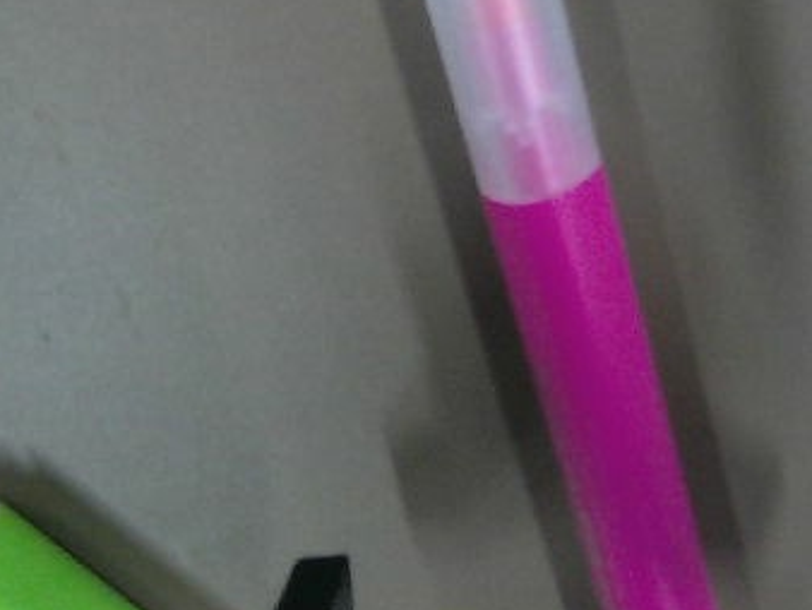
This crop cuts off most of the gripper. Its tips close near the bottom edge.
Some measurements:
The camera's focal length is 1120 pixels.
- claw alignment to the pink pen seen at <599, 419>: Left by 0.1 centimetres, then up by 3.1 centimetres.
